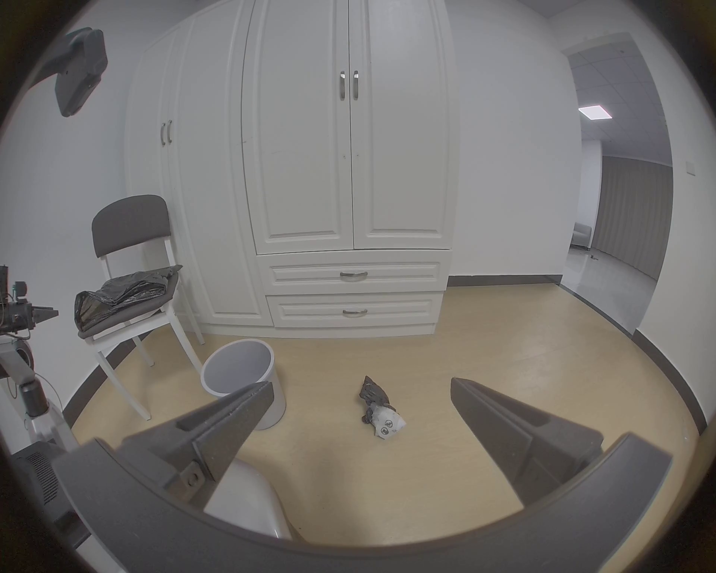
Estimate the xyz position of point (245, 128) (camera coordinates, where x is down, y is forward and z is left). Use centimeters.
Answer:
(-57.6, 51.4, 40.9)

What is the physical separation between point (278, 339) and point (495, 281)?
170.1 cm

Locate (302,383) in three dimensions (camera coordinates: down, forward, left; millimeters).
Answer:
(382, 700, 219)

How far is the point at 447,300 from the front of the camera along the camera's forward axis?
1.267m

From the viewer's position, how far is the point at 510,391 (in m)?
0.586

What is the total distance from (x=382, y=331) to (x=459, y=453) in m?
0.605

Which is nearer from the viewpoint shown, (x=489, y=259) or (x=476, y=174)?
(x=476, y=174)

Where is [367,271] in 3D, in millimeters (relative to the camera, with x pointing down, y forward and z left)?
(-62, 762, -40)

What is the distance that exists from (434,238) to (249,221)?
0.730 metres

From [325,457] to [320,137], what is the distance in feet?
3.330

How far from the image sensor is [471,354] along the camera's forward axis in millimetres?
798

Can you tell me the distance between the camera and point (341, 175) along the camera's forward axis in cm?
61.5

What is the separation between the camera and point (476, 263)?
1.354m

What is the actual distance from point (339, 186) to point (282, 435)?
2.818 ft

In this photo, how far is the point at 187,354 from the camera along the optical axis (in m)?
0.525

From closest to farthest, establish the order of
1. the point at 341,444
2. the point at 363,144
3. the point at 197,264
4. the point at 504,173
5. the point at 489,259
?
the point at 341,444 < the point at 363,144 < the point at 197,264 < the point at 504,173 < the point at 489,259

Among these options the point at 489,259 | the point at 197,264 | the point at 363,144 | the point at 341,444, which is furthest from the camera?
the point at 489,259

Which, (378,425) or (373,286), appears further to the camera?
(373,286)

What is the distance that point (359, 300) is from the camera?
0.830 m

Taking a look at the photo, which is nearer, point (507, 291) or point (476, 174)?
point (476, 174)

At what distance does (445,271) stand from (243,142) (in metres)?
0.940

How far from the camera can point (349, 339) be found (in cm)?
94.2

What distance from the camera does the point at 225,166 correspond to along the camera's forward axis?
1.873 ft
